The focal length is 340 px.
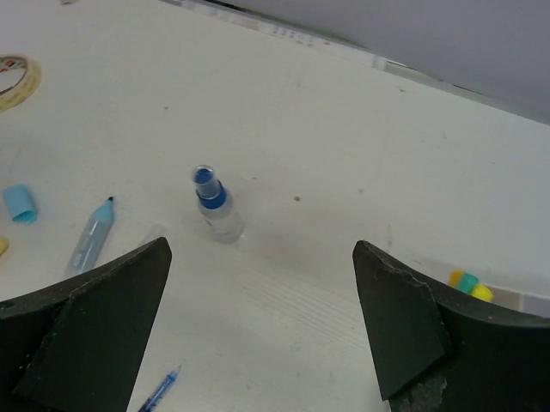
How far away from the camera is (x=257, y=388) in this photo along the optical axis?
1.028 feet

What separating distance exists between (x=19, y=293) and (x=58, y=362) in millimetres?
355

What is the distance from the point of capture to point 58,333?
74 millimetres

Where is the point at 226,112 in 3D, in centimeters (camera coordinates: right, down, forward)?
(-6.2, -12.5, 42.5)

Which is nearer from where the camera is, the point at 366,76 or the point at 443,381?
the point at 443,381

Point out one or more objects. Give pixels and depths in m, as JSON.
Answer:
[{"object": "small blue bottle", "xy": [212, 202], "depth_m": 0.274}]

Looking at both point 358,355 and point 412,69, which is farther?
point 412,69

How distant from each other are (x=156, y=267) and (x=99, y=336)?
45 mm

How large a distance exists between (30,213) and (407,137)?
446 mm

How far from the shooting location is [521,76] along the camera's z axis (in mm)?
418

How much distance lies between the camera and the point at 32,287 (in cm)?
35.0

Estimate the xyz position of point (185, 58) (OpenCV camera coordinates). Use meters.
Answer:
(-0.123, -0.209, 0.458)

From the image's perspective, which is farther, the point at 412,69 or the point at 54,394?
the point at 412,69

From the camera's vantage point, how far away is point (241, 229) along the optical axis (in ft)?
1.17

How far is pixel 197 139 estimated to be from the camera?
1.350 feet

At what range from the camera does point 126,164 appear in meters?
0.40

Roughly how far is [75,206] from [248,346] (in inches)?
9.89

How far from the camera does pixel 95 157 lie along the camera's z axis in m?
0.41
